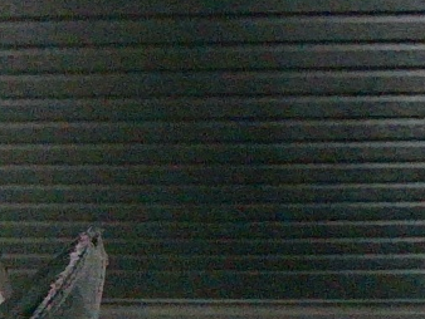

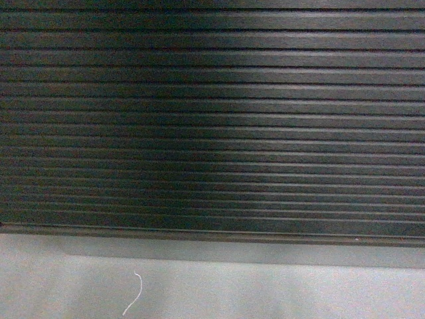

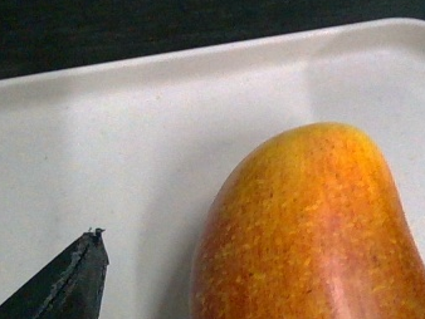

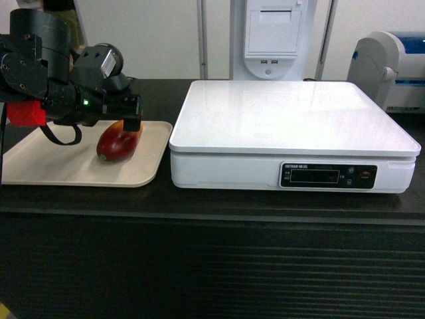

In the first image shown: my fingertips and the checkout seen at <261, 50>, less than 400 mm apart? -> Yep.
